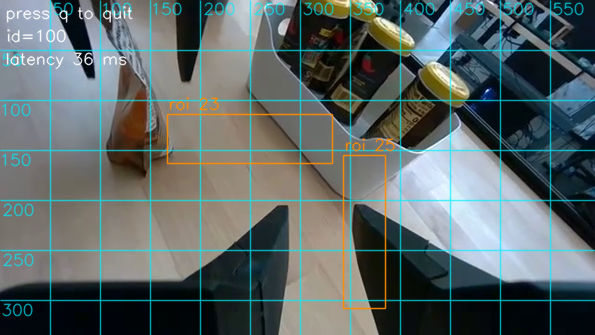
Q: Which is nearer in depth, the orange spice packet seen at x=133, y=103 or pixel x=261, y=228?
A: Pixel x=261, y=228
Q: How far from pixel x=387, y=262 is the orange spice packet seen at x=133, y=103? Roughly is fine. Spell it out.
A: Sixteen centimetres
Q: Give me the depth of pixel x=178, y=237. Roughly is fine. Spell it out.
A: Twenty centimetres
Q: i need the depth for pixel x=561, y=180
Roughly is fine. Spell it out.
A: Two hundred eighty centimetres
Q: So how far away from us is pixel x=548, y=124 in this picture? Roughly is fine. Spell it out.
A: Two hundred sixty-nine centimetres
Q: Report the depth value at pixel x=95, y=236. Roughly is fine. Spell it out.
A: Eighteen centimetres
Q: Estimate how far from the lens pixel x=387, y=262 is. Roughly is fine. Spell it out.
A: Eight centimetres
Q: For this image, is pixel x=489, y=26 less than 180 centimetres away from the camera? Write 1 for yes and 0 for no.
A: 0
